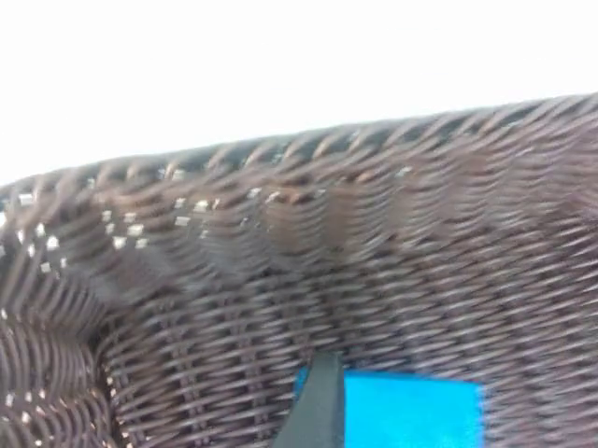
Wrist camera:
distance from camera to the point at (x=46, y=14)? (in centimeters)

24.7cm

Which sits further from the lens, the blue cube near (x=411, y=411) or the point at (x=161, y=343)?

the point at (x=161, y=343)

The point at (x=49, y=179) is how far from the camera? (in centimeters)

16.5cm

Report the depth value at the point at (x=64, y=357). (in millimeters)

188mm

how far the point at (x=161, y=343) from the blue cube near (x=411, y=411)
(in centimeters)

9.6cm

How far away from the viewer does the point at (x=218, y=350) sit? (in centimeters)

21.7cm

